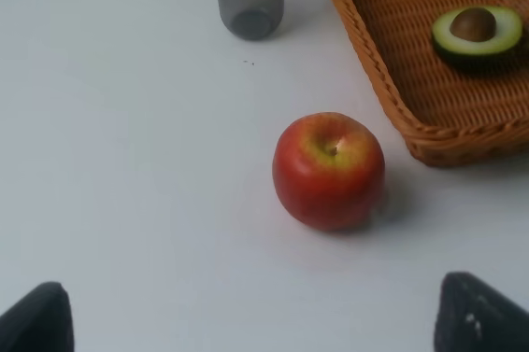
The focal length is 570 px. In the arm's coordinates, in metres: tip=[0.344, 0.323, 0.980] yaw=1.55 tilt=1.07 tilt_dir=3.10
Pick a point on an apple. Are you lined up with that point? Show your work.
Apple: pixel (328, 171)
Where the gripper would land if lowered vertically: below the image
Error right in the image ~ 0.070 m
Error up in the image ~ 0.181 m
Image right, in the arm's axes = (cos(yaw), sin(yaw)) = (cos(1.55), sin(1.55)) = (0.021, 1.000)
Image up, in the arm's axes = (-sin(yaw), cos(yaw)) = (-1.000, 0.021)
Move = error right * image right + error up * image up = 0.070 * (0.021, 1.000) + 0.181 * (-1.000, 0.021) = (-0.180, 0.074) m
Goal = tip + move = (0.344, 0.323) + (-0.180, 0.074) = (0.164, 0.397) m
Length of the move = sqrt((-0.180)**2 + 0.074**2) = 0.195 m
Lined up (within 0.02 m)? 0.195 >= 0.02, so no
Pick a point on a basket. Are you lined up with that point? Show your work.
Basket: pixel (464, 151)
Where the gripper would land if lowered vertically: below the image
Error right in the image ~ 0.176 m
Error up in the image ~ 0.211 m
Image right, in the arm's axes = (cos(yaw), sin(yaw)) = (cos(1.55), sin(1.55)) = (0.021, 1.000)
Image up, in the arm's axes = (-sin(yaw), cos(yaw)) = (-1.000, 0.021)
Move = error right * image right + error up * image up = 0.176 * (0.021, 1.000) + 0.211 * (-1.000, 0.021) = (-0.207, 0.180) m
Goal = tip + move = (0.344, 0.323) + (-0.207, 0.180) = (0.137, 0.503) m
Length of the move = sqrt((-0.207)**2 + 0.180**2) = 0.274 m
Lined up (within 0.02 m)? 0.274 >= 0.02, so no
